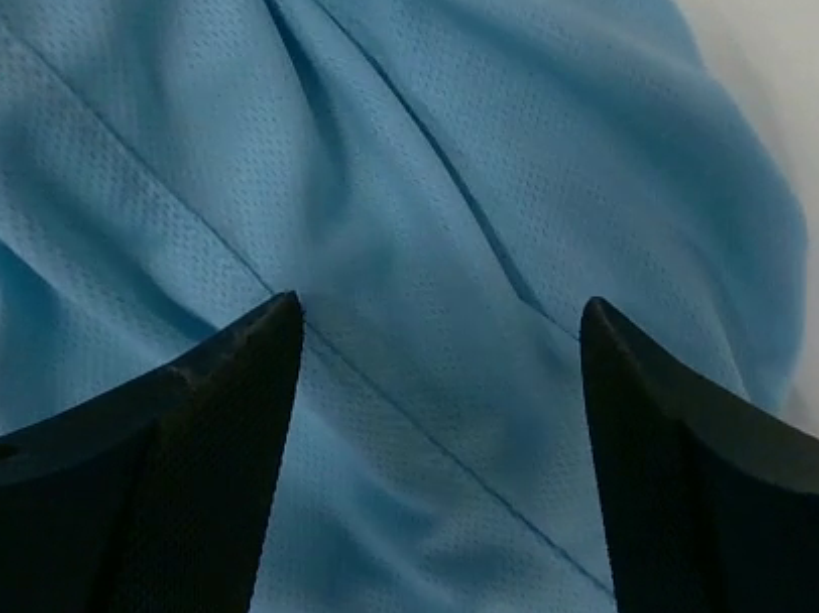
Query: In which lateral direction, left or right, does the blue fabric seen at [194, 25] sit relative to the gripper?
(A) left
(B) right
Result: (A)
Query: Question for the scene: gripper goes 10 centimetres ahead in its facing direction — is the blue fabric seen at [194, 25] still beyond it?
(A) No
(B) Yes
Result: (A)
